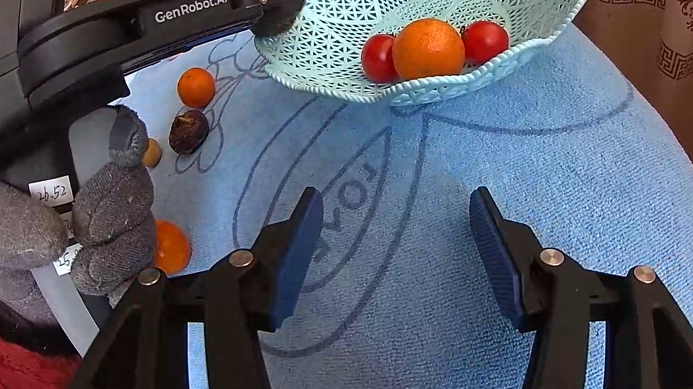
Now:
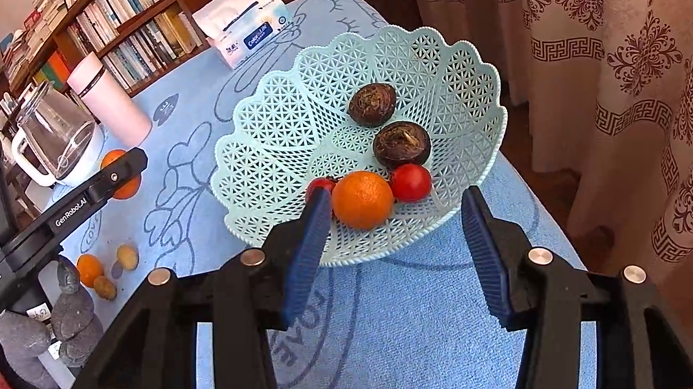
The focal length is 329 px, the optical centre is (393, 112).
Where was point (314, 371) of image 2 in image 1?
[351, 266]
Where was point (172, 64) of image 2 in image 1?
hidden
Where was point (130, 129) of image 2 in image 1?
hidden
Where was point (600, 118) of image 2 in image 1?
[665, 59]
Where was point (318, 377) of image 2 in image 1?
[355, 275]
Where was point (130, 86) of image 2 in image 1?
hidden
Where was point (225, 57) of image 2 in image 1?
out of view
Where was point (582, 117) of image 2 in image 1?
[640, 69]
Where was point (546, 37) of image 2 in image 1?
out of view
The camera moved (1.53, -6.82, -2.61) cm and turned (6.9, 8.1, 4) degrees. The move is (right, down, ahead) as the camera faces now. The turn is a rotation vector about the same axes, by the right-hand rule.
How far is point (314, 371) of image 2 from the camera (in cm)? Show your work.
Same point in image 1: (351, 266)
Lens distortion: too large to triangulate
Depth by eye: about 14.5 cm
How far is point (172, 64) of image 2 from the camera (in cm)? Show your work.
Same point in image 1: hidden, so can't triangulate
Depth by eye: about 118.5 cm
